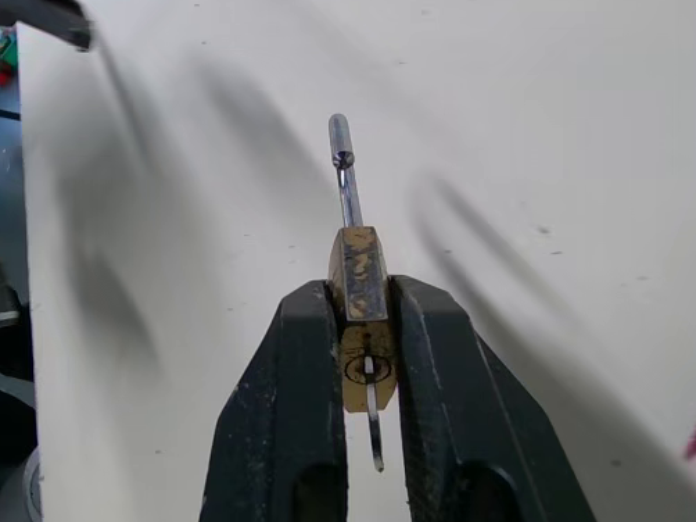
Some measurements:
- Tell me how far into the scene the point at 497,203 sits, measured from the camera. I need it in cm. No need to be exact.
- About 13cm from the camera.
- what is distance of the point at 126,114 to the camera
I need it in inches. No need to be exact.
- Its depth is about 8in.
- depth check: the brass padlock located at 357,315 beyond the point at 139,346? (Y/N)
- N
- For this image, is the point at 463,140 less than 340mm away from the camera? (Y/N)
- Y
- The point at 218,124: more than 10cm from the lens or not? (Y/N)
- Y
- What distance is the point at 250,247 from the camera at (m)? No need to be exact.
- The point at 250,247 sits about 0.15m away.
